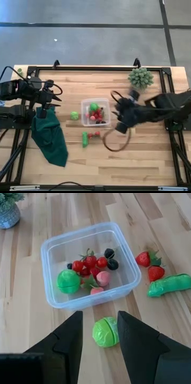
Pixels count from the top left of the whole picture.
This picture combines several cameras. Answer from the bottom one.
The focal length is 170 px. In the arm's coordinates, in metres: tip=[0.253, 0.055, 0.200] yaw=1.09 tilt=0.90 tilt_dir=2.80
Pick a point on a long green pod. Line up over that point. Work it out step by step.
Long green pod: pixel (170, 284)
Where the gripper would land: (117, 366)
Gap right in the image ≈ 0.113 m
Gap up in the image ≈ 0.136 m
Image right, in the arm's axes = (cos(yaw), sin(yaw)) = (cos(1.09), sin(1.09)) = (0.462, 0.887)
Image up, in the arm's axes = (-sin(yaw), cos(yaw)) = (-0.887, 0.462)
Move = gap right × image right + gap up × image up = 0.113 × (0.462, 0.887) + 0.136 × (-0.887, 0.462) = (-0.068, 0.163) m
Goal = tip + move = (0.253, 0.055) + (-0.068, 0.163) = (0.185, 0.218) m
Length of the move = √((-0.068)² + 0.163²) = 0.177 m
Lined up before moving (within 0.02 m)? 0.177 ≥ 0.02, so no
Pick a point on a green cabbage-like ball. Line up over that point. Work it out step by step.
Green cabbage-like ball: pixel (104, 332)
Where the gripper would land: (117, 366)
Gap right in the image ≈ -0.015 m
Gap up in the image ≈ 0.048 m
Image right, in the arm's axes = (cos(yaw), sin(yaw)) = (cos(1.09), sin(1.09)) = (0.462, 0.887)
Image up, in the arm's axes = (-sin(yaw), cos(yaw)) = (-0.887, 0.462)
Move = gap right × image right + gap up × image up = -0.015 × (0.462, 0.887) + 0.048 × (-0.887, 0.462) = (-0.050, 0.009) m
Goal = tip + move = (0.253, 0.055) + (-0.050, 0.009) = (0.203, 0.064) m
Length of the move = √((-0.050)² + 0.009²) = 0.051 m
Lined up before moving (within 0.02 m)? 0.051 ≥ 0.02, so no
